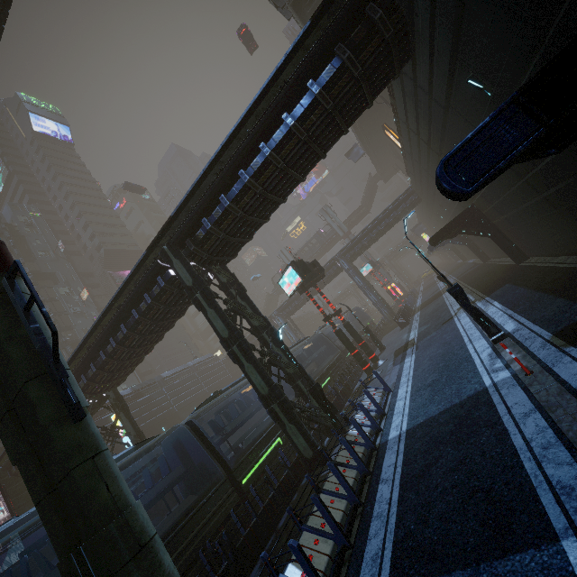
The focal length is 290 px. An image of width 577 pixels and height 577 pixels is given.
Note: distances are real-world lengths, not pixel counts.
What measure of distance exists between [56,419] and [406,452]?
8467 millimetres

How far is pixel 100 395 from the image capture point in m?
20.1

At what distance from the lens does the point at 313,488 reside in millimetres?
7793

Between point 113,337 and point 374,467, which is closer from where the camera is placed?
point 374,467

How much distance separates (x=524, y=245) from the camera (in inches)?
719

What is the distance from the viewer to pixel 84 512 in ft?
16.3

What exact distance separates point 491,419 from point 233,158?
1192 cm

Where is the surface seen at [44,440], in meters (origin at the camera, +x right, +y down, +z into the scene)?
(-4.51, 2.81, 5.34)

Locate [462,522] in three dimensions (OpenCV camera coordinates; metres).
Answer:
(3.01, 4.04, 4.98)

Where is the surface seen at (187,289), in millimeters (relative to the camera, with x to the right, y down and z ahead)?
(-4765, 64, 13555)

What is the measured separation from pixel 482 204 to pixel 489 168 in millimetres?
16611

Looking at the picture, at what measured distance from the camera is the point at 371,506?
7.12 metres

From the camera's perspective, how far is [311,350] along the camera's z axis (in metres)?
23.6

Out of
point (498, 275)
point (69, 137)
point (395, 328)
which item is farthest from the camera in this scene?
point (69, 137)

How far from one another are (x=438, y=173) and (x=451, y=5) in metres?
6.38

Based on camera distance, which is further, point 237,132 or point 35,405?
point 237,132

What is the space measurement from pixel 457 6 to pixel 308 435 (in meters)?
14.2

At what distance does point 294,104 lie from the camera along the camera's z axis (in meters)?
10.8

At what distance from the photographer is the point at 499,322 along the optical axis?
12.3m

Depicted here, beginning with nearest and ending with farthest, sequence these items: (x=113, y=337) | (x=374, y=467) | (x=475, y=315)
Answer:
1. (x=374, y=467)
2. (x=475, y=315)
3. (x=113, y=337)

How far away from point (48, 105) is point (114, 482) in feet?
335

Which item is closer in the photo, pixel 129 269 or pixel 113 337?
pixel 113 337

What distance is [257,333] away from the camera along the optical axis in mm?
15156
